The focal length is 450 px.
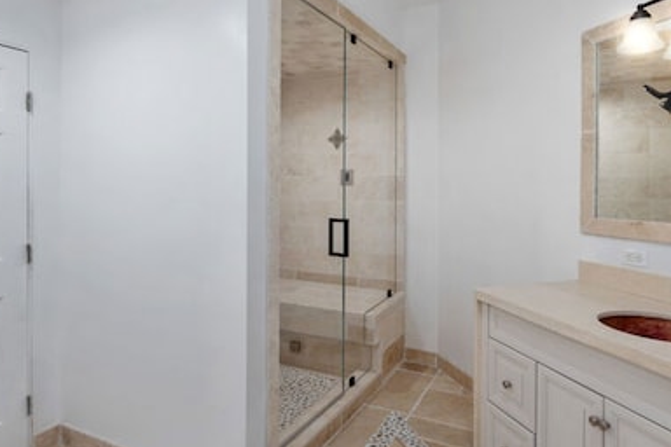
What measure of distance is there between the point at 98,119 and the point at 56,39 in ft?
1.88

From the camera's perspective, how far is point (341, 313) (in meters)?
3.07

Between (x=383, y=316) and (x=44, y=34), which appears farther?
(x=383, y=316)

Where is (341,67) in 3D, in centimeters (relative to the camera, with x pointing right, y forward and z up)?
(4, 287, 104)

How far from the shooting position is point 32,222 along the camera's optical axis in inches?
92.9

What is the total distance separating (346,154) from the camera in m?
3.09

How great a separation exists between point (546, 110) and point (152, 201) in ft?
6.99

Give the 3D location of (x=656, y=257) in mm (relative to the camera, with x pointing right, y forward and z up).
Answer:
(1376, 1926, -138)

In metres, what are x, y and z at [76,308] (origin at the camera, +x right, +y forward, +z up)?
(-1.39, 2.43, -0.44)

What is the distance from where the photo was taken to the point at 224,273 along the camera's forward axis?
1.94 m

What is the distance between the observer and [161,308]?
2.13m

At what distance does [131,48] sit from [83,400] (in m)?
1.85

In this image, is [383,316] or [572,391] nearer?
[572,391]

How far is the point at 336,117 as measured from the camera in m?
3.04

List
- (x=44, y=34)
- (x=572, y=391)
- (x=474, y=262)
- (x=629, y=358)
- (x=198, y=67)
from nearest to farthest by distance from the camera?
(x=629, y=358)
(x=572, y=391)
(x=198, y=67)
(x=44, y=34)
(x=474, y=262)

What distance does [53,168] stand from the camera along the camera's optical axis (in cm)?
242

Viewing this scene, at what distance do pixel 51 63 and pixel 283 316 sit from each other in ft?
6.16

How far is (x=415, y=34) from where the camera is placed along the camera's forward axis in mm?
3427

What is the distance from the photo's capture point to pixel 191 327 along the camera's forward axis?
205 centimetres

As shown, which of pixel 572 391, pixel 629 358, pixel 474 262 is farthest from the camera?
pixel 474 262

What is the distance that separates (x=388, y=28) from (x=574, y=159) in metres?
1.65

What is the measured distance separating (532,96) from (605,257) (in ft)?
3.23

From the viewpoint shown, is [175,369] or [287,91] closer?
[175,369]
